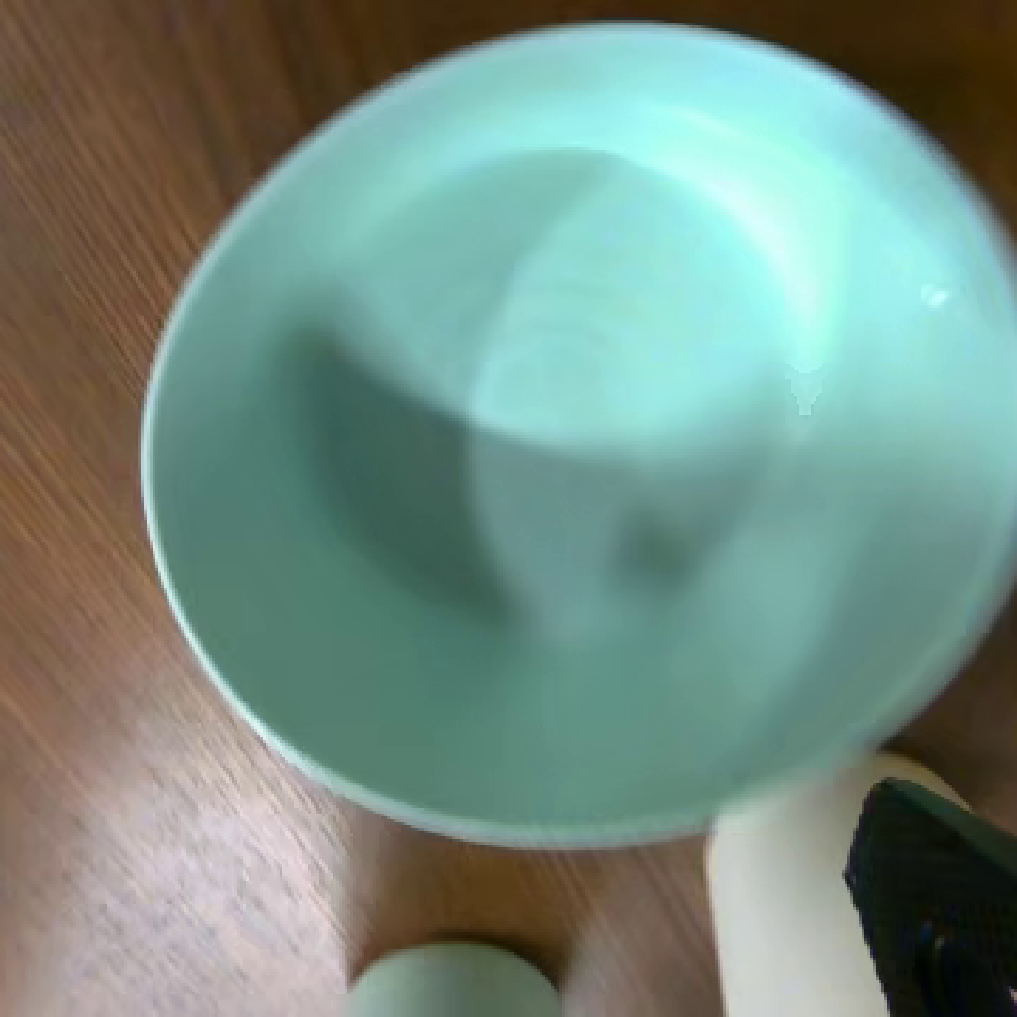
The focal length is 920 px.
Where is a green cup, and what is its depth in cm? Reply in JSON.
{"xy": [597, 439], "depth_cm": 16.9}
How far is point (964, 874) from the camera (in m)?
0.077
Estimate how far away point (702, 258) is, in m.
0.153
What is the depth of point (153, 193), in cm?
15.3
